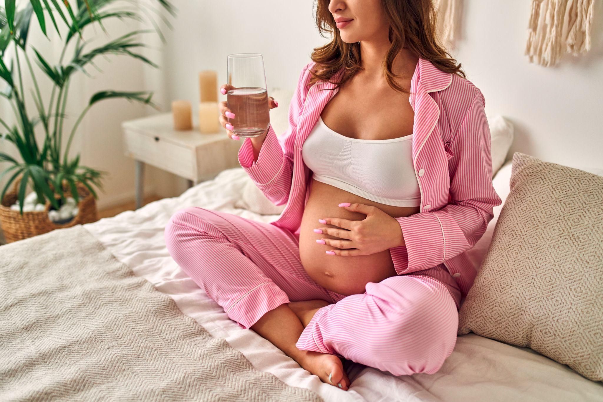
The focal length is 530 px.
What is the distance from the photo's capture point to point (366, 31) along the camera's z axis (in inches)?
47.7

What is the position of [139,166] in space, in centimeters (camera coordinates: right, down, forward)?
(-84, -18, 274)

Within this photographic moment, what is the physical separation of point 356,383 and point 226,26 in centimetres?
194

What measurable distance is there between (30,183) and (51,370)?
6.09 feet

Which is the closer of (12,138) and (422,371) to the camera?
(422,371)

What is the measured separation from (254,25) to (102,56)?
97 cm

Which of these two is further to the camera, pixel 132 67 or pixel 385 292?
pixel 132 67

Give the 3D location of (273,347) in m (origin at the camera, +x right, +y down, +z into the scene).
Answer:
(-0.07, 0.34, 1.21)

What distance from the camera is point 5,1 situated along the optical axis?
1845 mm

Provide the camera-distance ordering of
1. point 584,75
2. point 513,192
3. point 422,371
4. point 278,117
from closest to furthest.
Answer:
point 422,371
point 513,192
point 584,75
point 278,117

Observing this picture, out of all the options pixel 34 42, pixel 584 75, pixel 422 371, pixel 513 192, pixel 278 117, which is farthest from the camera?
pixel 34 42

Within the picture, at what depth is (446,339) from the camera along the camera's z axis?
105 cm

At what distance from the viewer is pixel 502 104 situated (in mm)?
1713

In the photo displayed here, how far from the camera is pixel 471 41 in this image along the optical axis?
5.63 feet

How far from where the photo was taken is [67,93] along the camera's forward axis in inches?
109

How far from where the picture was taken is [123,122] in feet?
9.22

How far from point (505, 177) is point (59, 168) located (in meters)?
1.93

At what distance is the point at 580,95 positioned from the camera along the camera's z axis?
1.53 metres

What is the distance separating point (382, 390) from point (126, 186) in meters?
2.50

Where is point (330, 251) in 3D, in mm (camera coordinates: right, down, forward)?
(69, 118, 1249)

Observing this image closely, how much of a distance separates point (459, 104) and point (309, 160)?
0.39 meters

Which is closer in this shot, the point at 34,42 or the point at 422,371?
the point at 422,371

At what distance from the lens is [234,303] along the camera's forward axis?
1.29 m
